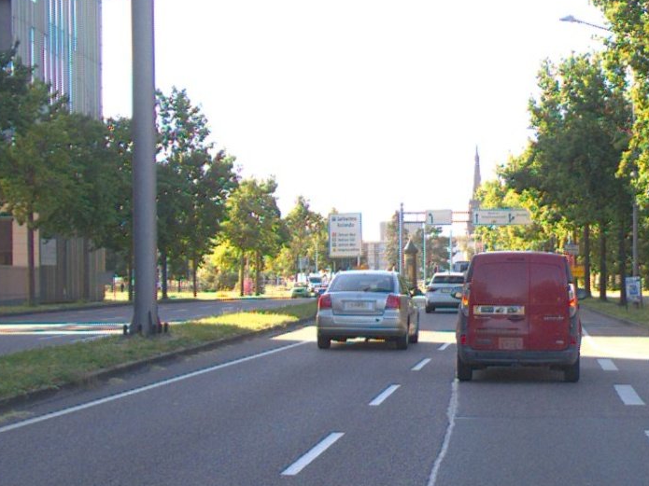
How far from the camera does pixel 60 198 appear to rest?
71.2 meters

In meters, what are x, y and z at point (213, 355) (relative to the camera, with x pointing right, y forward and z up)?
(-1.86, 26.15, -1.84)

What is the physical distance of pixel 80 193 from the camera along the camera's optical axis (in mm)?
74135

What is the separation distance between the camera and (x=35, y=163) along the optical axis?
6787 cm

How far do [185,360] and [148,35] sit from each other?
579 cm

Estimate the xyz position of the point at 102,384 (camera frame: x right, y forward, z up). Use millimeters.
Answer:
(-2732, 19348, -1685)

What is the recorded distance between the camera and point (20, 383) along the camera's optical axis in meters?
17.4

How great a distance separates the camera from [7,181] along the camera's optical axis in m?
68.5

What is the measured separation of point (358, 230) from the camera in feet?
239

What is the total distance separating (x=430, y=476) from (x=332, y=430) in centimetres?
330

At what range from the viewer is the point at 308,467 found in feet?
39.0

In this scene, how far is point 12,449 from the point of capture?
13358 mm

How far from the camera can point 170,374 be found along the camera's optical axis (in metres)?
22.0

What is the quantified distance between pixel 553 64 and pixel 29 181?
26.9 meters

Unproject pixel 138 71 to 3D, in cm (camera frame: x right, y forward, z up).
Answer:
(-318, 2704, 285)
